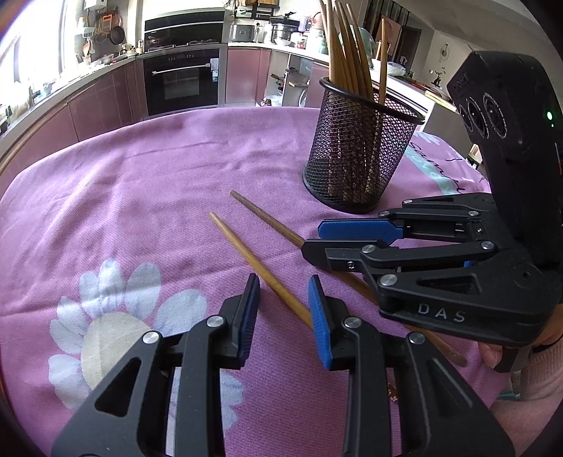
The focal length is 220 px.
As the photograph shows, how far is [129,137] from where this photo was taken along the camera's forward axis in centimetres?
20.4

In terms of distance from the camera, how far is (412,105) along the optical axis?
55.5 cm

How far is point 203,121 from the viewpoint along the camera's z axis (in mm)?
238

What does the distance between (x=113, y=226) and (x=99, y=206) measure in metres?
0.04

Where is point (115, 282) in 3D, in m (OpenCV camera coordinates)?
(-0.106, 0.036, 0.104)

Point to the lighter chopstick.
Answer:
(242, 248)

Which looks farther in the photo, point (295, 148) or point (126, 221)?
point (295, 148)

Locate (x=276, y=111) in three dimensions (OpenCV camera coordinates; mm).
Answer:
(-9, -163, 275)

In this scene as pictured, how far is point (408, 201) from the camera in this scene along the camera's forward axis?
138 mm

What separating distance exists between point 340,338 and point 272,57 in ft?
6.78

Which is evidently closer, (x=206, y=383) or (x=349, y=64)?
(x=206, y=383)

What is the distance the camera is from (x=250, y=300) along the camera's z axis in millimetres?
95

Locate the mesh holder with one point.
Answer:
(355, 155)

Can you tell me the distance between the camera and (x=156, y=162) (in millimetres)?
185

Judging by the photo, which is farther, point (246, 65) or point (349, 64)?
point (246, 65)

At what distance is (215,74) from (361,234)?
221.3cm

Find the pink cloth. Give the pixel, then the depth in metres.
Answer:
(147, 183), 0.164 metres

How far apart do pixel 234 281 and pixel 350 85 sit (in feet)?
0.57

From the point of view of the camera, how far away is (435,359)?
48 millimetres

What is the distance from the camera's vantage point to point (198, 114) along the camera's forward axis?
0.24 m
